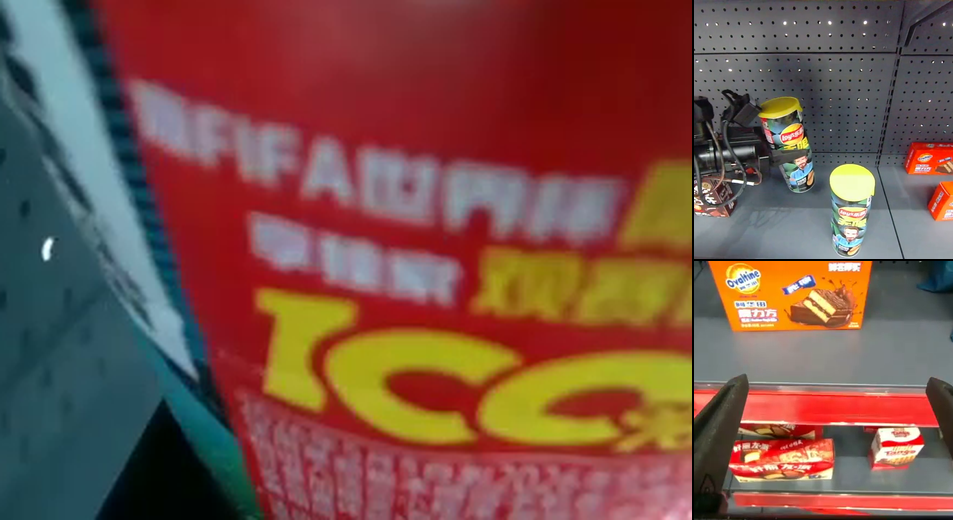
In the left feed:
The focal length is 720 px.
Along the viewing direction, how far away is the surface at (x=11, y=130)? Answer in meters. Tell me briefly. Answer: 0.241 meters, roughly.
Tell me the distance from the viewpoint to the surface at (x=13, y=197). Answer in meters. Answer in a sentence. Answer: Its depth is about 0.251 meters.
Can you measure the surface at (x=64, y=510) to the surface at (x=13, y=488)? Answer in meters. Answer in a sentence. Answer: It's about 0.024 meters.
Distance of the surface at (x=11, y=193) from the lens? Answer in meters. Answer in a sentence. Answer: It's roughly 0.249 meters from the lens.
